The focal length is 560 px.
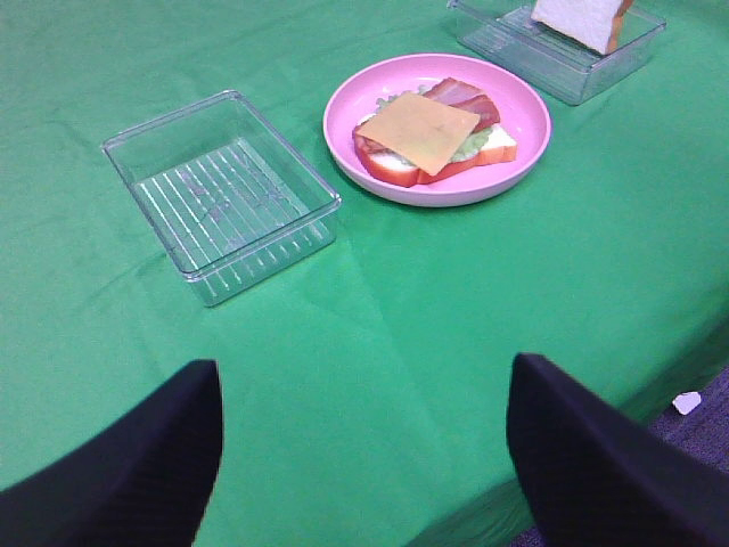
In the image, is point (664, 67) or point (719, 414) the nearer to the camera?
point (664, 67)

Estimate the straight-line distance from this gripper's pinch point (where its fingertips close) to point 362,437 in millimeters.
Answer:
260

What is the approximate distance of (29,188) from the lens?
1.744 feet

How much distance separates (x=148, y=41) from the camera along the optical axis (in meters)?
0.70

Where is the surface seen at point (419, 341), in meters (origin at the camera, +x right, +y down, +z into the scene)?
(0.042, 0.067, 0.409)

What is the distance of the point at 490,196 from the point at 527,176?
0.06 metres

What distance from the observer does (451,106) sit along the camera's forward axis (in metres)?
0.53

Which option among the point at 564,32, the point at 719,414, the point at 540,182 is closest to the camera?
the point at 540,182

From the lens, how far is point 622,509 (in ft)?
0.24

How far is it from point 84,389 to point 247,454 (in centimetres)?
12.9

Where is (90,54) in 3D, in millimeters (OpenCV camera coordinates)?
(-327, -234, 683)

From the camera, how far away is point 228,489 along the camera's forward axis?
0.35 meters

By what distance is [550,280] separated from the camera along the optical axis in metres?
0.44

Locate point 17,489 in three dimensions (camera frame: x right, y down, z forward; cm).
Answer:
(-4.4, 3.1, 7.2)

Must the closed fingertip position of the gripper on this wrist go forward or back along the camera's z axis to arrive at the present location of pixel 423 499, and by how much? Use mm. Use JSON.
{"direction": "forward", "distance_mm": 219}

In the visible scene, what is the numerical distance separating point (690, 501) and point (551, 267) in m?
0.40

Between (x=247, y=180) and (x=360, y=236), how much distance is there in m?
0.13

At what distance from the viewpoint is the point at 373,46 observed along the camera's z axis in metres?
0.67

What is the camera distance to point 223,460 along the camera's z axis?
358mm

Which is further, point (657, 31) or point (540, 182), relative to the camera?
point (657, 31)

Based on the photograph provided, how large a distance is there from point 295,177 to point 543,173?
0.23 metres

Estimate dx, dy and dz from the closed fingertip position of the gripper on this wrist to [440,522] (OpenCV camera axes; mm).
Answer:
(46, 131, 216)

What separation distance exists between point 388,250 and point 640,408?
0.734ft

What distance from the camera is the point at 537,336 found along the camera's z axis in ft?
1.34

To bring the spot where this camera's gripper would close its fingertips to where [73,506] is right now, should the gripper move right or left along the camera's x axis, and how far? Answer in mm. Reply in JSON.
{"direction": "left", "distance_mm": 34}

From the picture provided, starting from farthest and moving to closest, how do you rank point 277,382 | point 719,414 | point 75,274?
1. point 719,414
2. point 75,274
3. point 277,382

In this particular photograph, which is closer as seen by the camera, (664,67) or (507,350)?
(507,350)
